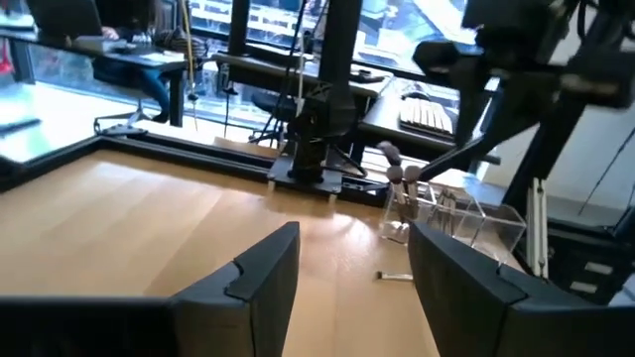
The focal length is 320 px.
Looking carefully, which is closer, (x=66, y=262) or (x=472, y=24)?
(x=472, y=24)

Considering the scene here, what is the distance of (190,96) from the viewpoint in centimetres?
212.4

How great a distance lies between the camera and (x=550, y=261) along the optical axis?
0.56 meters

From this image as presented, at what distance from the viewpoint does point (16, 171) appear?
0.41 meters

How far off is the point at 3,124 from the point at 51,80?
956 mm

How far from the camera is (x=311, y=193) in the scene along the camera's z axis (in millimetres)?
562

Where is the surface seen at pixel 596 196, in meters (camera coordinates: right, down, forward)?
(2.250, 0.124, 2.595)

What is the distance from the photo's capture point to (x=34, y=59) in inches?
119.11

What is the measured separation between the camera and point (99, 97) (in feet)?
10.07

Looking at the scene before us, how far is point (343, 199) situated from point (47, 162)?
45.4 centimetres

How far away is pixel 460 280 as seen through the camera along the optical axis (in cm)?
7.2

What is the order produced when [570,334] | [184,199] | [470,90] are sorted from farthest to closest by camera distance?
[184,199]
[470,90]
[570,334]

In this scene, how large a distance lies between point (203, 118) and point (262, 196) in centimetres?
228.4

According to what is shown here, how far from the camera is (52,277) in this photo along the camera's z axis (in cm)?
30.7

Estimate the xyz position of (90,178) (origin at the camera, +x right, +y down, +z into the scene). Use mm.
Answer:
(-341, -4, 472)

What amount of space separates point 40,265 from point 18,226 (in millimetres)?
80

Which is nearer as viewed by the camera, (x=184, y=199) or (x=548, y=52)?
(x=548, y=52)

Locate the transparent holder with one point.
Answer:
[466, 220]
